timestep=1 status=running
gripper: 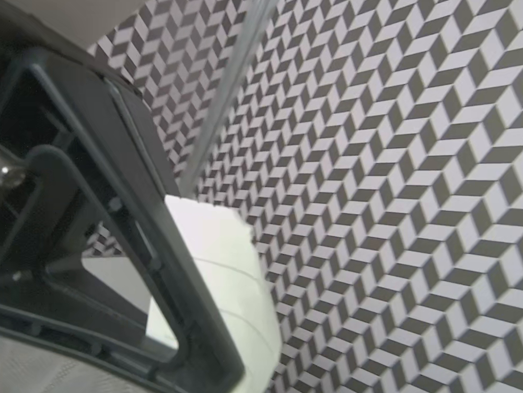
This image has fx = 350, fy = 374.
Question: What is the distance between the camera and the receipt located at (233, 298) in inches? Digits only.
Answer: 3.3

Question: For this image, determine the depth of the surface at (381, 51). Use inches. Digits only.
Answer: 20.5

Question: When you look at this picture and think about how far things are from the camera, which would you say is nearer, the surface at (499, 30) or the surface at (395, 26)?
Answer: surface at (499, 30)

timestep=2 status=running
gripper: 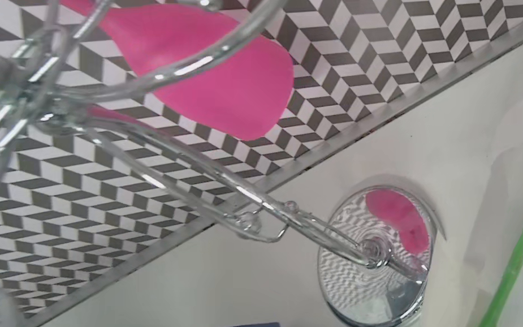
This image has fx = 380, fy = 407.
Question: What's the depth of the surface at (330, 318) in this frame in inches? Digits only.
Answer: 16.0

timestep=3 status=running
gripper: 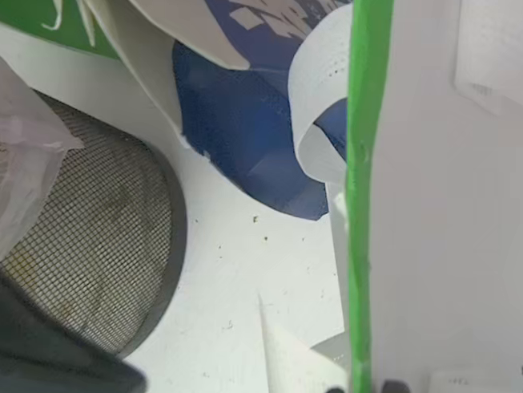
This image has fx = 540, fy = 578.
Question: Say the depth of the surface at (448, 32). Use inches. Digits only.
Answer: 4.7

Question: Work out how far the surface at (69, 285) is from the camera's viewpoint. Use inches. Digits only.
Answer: 15.0

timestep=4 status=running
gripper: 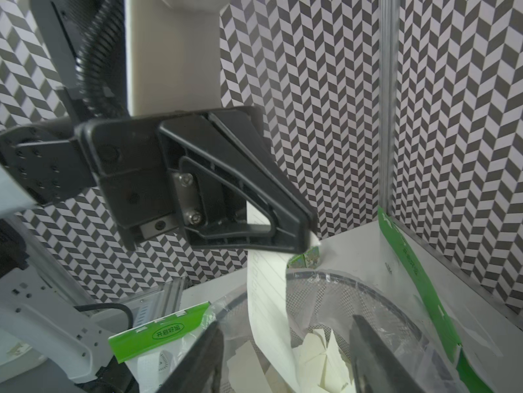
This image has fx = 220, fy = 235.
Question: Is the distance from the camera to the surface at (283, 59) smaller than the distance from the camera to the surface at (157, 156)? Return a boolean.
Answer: False

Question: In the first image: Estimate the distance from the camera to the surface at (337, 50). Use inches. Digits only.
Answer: 22.2

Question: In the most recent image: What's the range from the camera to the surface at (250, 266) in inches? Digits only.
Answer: 4.8

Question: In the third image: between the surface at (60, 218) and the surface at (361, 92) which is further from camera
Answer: surface at (60, 218)

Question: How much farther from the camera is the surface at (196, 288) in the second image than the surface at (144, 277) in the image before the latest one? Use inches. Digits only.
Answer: 3.7

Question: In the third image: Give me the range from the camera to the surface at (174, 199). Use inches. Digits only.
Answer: 18.8

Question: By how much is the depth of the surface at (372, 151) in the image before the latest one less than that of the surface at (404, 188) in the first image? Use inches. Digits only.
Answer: 15.0

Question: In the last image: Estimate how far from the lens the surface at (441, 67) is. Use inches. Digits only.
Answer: 17.0

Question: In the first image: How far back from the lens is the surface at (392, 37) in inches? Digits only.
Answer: 20.2

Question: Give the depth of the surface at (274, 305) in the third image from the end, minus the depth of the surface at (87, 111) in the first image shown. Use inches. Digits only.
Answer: 15.1

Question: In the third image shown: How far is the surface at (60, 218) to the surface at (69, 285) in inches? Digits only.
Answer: 1.7

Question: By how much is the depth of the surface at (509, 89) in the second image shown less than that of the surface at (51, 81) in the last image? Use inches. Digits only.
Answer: 4.5

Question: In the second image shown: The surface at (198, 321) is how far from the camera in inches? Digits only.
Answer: 20.5

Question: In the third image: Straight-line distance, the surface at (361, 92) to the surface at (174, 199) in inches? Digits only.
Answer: 15.4

